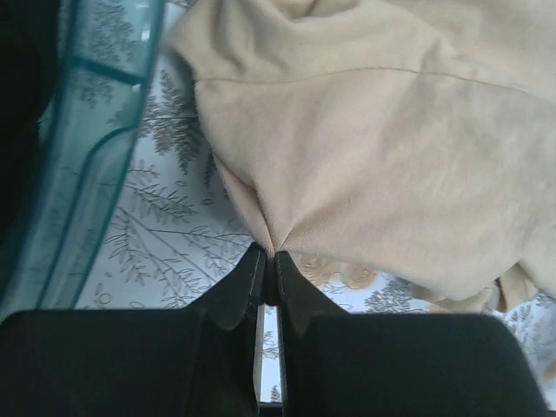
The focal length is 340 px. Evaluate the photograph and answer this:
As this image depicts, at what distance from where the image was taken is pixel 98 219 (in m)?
0.160

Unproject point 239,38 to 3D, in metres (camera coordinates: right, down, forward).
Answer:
(-0.013, -0.073, 0.144)

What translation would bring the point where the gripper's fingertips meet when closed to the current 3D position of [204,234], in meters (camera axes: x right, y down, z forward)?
(-0.034, -0.006, 0.033)

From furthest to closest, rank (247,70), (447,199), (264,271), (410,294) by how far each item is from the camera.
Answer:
(410,294) → (447,199) → (247,70) → (264,271)

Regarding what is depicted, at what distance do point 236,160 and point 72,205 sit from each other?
0.256 feet

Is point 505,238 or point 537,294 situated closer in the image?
point 505,238

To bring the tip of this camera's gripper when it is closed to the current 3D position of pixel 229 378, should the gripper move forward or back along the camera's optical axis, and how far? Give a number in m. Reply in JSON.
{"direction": "back", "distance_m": 0.090}

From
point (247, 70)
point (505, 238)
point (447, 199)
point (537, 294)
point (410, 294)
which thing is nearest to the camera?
point (247, 70)

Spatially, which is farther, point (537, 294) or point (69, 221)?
point (537, 294)

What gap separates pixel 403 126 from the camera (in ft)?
0.595

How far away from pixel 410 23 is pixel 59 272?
209 mm

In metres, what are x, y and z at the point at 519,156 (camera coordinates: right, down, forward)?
(0.156, -0.034, 0.212)

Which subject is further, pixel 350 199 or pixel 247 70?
pixel 350 199

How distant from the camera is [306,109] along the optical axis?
160mm

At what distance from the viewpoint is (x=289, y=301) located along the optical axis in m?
0.085

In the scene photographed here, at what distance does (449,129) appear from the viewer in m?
0.191

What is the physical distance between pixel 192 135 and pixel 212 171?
0.067 feet

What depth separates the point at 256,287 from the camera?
0.335 ft

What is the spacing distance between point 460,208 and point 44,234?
22.4 centimetres

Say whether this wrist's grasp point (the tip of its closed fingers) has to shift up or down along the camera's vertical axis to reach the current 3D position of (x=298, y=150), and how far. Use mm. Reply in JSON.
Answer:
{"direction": "up", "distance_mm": 46}

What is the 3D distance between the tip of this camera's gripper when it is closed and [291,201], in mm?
27

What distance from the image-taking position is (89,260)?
0.165 m

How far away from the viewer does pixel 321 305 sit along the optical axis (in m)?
0.082

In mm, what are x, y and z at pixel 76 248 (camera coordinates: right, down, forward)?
(-92, 17, 161)

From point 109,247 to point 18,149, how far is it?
5.9cm

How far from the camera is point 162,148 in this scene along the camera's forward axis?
15.9 centimetres

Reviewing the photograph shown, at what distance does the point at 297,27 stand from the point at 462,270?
17.7 cm
